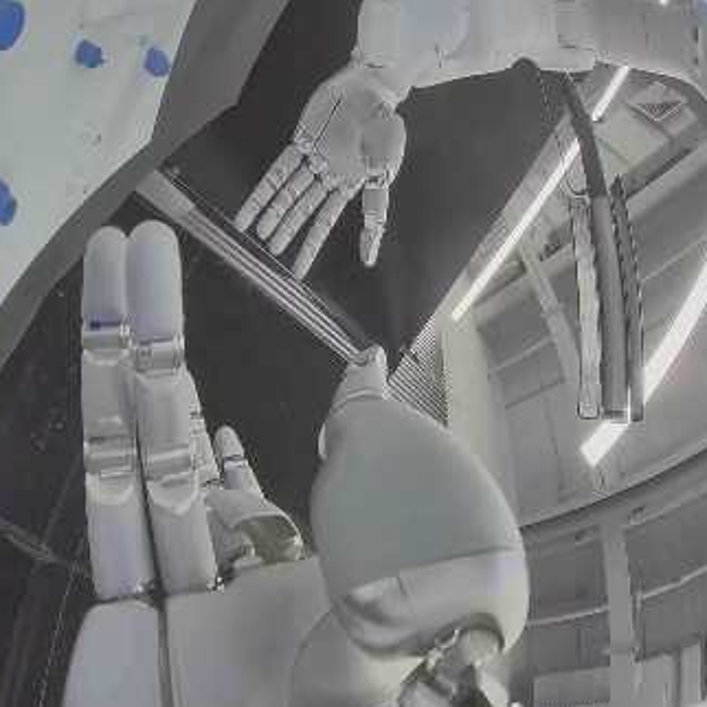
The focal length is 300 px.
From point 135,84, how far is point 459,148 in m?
1.098

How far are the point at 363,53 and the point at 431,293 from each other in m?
1.132

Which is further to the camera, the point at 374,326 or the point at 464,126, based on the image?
the point at 374,326

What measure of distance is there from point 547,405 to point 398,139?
2.980 meters

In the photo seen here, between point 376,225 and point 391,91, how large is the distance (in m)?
0.120

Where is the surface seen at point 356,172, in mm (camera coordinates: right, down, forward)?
(6, -158, 304)

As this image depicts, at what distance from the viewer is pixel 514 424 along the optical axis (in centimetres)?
274.9

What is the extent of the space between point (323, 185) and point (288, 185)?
0.127 ft

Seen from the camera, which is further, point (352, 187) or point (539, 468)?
point (539, 468)

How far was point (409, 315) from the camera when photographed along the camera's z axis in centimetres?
138.8

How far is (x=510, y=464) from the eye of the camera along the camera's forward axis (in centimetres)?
262.0

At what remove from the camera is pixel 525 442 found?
101.69 inches

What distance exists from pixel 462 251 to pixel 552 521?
1.625 meters

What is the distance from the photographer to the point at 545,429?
2.470 meters

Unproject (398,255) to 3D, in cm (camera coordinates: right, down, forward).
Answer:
(18.9, -32.4, 121.1)

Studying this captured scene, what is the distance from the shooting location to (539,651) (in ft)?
5.121

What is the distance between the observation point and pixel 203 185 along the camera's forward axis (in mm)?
873

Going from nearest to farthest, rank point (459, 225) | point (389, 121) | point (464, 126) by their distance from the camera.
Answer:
point (389, 121)
point (464, 126)
point (459, 225)

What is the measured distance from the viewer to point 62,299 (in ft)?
1.591

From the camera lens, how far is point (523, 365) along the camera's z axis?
2899 mm

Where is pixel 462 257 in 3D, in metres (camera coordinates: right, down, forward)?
(0.474, -0.334, 1.235)

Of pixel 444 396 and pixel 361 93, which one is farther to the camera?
pixel 444 396

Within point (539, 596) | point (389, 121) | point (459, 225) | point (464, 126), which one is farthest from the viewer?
point (539, 596)
